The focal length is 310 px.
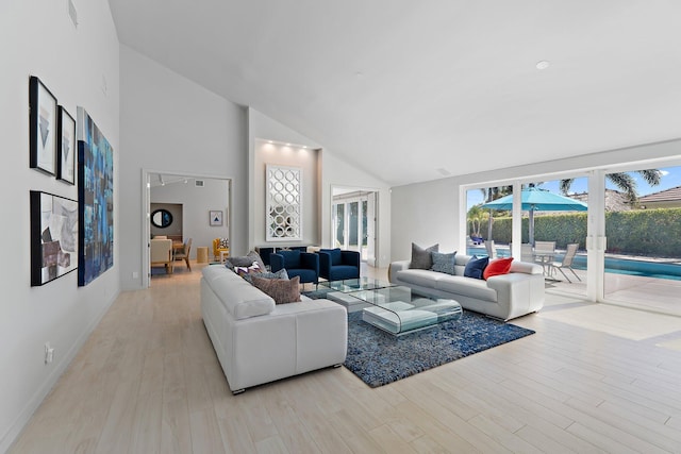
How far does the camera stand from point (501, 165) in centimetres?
563

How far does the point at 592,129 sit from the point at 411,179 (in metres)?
3.80

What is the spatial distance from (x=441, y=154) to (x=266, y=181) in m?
3.75

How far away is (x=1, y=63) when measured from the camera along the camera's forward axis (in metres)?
1.63

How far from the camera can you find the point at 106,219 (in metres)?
4.09

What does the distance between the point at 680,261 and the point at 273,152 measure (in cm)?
704

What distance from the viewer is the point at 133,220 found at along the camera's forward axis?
5.50 meters

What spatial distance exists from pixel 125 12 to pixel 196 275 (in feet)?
16.6

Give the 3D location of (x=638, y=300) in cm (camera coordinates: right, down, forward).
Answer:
(424, 104, 436)

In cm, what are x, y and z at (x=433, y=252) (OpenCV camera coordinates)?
(161, 44, 531)

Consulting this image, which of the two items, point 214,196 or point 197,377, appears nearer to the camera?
point 197,377

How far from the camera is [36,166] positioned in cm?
200

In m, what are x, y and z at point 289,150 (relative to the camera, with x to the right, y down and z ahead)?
(-1.19, -1.81, 7.24)

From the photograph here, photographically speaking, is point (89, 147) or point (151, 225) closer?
point (89, 147)

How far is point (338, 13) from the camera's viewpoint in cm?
340

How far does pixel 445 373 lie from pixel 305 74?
441cm

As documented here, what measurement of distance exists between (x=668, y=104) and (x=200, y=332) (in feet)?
18.8

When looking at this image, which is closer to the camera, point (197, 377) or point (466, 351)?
point (197, 377)

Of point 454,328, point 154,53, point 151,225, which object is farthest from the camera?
point 151,225

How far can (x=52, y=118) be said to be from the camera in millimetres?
2273

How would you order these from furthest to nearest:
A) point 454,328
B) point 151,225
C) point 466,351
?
point 151,225 > point 454,328 > point 466,351

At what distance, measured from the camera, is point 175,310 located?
4.21 m

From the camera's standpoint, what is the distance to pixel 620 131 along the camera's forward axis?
3.96 m
